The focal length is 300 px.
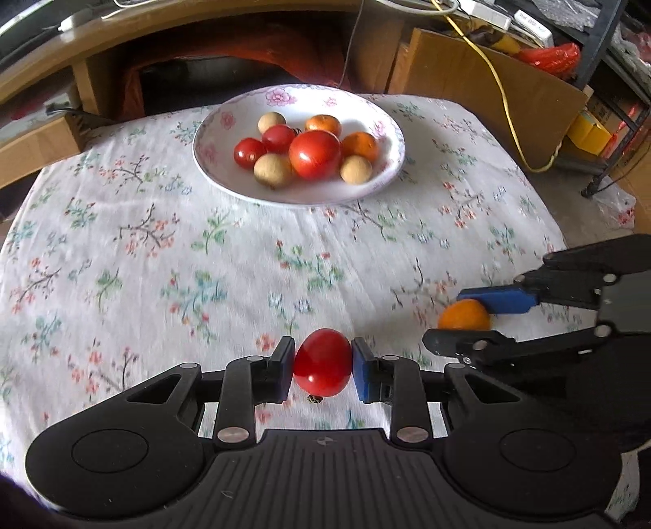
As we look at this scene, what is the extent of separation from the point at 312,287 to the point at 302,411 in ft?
0.27

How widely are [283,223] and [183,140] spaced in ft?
0.53

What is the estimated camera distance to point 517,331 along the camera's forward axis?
19.8 cm

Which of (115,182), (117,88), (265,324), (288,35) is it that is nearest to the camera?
(265,324)

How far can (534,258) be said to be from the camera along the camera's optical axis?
232 millimetres

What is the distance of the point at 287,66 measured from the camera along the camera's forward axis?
1.097 ft

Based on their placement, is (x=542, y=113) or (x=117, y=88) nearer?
(x=117, y=88)

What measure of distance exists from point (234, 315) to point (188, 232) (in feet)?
0.26

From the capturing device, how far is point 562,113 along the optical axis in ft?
1.30

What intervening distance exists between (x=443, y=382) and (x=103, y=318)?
0.682 ft

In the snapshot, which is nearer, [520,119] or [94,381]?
[94,381]

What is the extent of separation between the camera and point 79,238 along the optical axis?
7.71 inches

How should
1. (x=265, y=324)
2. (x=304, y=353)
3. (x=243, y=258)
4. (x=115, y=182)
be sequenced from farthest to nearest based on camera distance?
(x=115, y=182) → (x=243, y=258) → (x=265, y=324) → (x=304, y=353)

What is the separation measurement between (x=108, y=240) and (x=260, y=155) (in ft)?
0.47

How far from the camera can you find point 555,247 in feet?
0.77

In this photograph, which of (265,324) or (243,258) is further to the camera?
(243,258)

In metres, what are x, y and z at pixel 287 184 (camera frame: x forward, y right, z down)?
(0.226, -0.029, -0.070)

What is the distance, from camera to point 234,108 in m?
0.26

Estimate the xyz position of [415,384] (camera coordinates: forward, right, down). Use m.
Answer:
(0.084, 0.027, 0.033)

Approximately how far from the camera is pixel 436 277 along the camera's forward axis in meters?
0.22

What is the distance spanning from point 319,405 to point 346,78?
1.607ft

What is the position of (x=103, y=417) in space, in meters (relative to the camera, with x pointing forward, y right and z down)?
(0.055, -0.055, 0.035)

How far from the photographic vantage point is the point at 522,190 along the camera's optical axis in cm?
27.1
